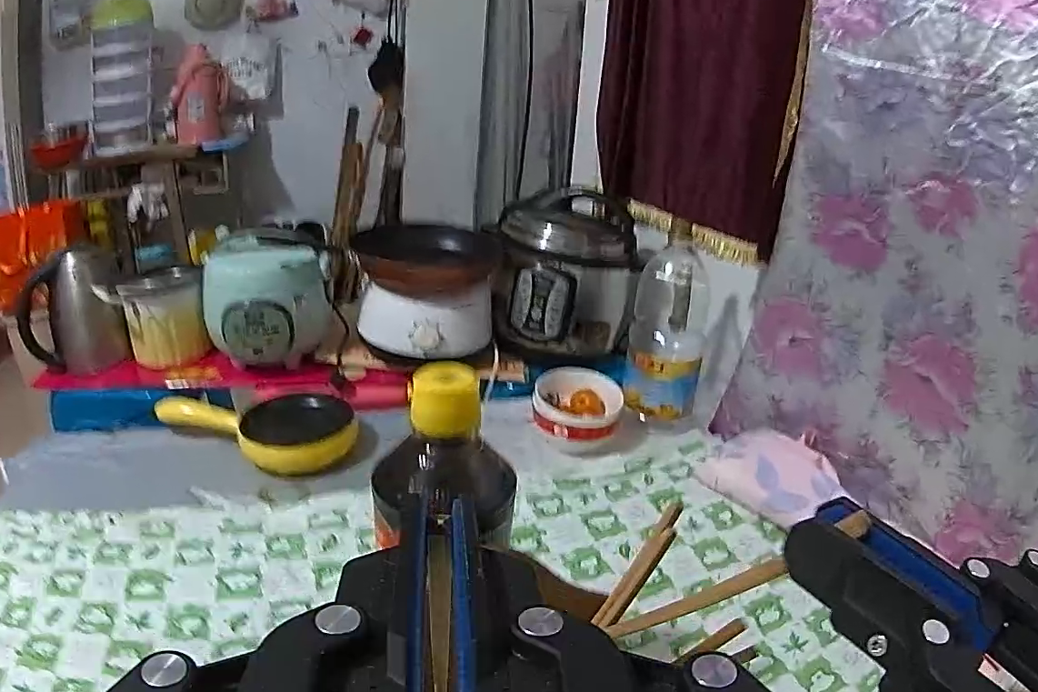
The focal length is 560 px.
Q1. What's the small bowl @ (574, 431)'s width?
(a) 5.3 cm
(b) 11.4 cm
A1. (b)

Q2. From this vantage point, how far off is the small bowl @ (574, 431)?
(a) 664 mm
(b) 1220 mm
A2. (a)

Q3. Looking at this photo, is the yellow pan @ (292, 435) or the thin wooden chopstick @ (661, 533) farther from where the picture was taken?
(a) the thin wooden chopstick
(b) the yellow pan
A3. (b)

